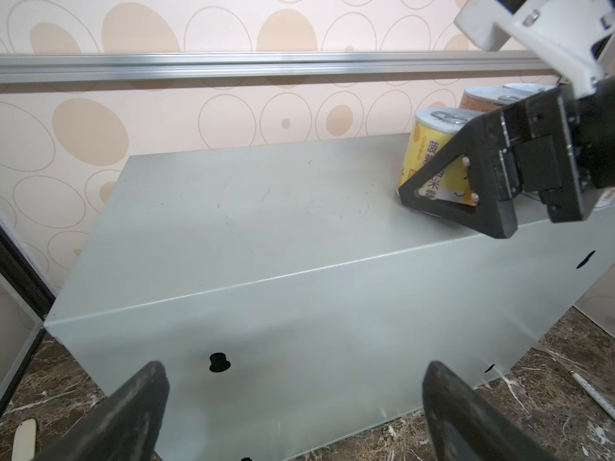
Tell me the distance from the viewpoint to the spot at (467, 256). Measure in inches. Digits only.

8.2

how far away is the orange can near (481, 102) from the spot at (235, 245)
Measure in inches. Digits only.

11.1

Guess how far the orange can near (481, 102) is from the lens. Measure in inches. Digits only.

10.8

I need to know which is nearer the camera, the spot at (235, 245) or the spot at (301, 166).

spot at (235, 245)

If I'm looking through this camera, how far away is the spot at (188, 360)? Measure in inches. Digits only.

6.6

From the camera, how far is the spot at (445, 372)? Measure in inches. Digits only.

3.5

Find the distance between the spot at (97, 431) and the camera. Measure in inches. Digits only.

2.4

